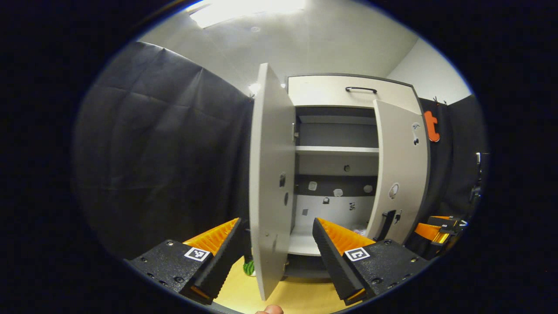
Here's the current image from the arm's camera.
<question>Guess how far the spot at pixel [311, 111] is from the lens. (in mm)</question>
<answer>462 mm</answer>
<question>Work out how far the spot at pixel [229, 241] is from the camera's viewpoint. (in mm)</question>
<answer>90 mm</answer>
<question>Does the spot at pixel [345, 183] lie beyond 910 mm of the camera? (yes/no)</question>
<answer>no</answer>
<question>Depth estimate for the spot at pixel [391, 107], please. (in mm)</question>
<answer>304 mm</answer>
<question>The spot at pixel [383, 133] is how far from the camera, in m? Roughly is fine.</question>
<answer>0.30 m</answer>
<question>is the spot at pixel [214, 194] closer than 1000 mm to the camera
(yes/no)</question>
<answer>yes</answer>
